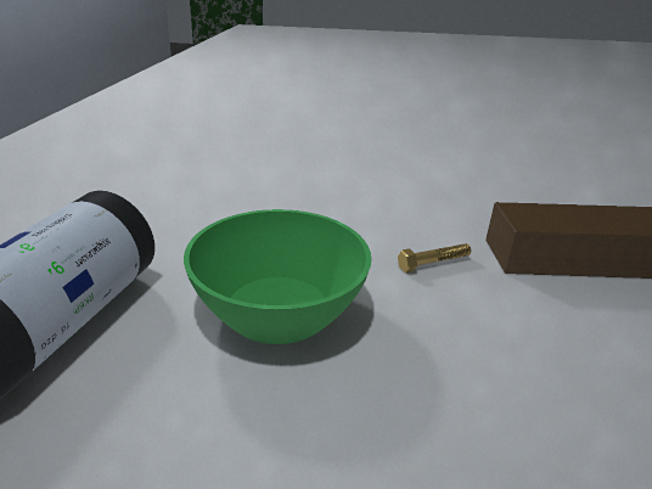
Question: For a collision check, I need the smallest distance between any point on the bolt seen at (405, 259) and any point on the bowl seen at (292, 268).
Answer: approx. 4.2 cm

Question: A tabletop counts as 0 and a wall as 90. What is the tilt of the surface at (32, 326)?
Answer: approx. 74 deg

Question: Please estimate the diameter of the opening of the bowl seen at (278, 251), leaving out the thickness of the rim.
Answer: approx. 8.8 cm

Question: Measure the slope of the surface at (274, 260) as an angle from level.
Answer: approx. 56 deg

